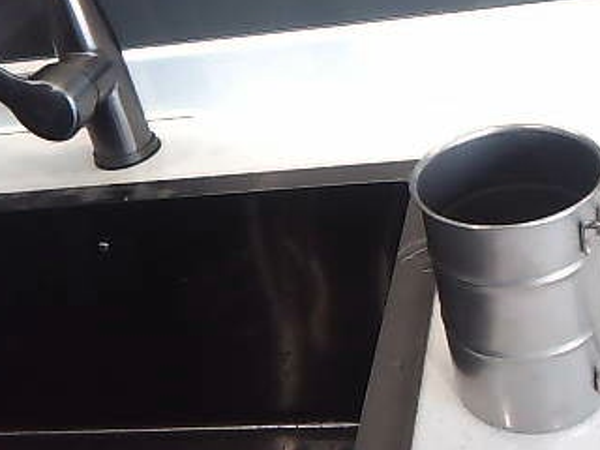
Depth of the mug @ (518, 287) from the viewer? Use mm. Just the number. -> 304
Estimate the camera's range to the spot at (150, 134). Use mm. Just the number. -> 653
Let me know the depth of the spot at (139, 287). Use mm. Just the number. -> 611
